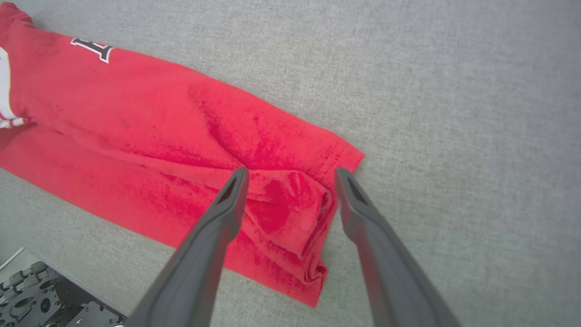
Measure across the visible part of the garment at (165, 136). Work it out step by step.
Actual span ~ 13.3 cm
Opposite edges: (127, 228), (193, 70)
Span in the image = sqrt((193 - 127)**2 + (228 - 70)**2) = 171 px
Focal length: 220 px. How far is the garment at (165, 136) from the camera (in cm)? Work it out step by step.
Depth = focal length * actual span / span in the image = 220 * 13.3 / 171 = 17.1 cm
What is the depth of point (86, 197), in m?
0.18
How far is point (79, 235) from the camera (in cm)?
18.2
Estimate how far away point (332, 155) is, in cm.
14.3
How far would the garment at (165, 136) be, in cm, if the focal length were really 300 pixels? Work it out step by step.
Depth = focal length * actual span / span in the image = 300 * 13.3 / 171 = 23.3 cm
